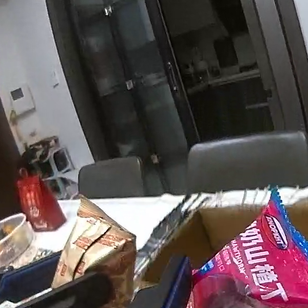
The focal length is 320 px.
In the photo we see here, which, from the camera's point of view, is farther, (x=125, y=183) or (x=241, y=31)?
(x=241, y=31)

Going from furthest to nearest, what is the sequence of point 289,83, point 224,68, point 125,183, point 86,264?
1. point 224,68
2. point 289,83
3. point 125,183
4. point 86,264

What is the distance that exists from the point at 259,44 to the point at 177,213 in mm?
1167

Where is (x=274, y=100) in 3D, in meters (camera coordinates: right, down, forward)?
(0.644, -0.301, 1.622)

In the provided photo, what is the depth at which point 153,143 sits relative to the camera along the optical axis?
205.6cm

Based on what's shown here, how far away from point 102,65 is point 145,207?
4.662 feet

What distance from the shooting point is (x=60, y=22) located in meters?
2.035

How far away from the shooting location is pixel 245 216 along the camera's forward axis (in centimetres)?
35.9

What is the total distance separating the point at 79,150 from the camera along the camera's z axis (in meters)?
2.328

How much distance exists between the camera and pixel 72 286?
0.463ft

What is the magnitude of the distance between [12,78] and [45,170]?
79.1 cm

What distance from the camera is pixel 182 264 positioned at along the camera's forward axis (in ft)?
0.351

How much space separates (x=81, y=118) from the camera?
2.194 metres

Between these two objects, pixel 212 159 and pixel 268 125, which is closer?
pixel 212 159

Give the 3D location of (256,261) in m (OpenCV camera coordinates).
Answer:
(0.033, 0.036, 0.098)

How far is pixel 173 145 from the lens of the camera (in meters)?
1.974

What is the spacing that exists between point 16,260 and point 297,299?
3.198 ft
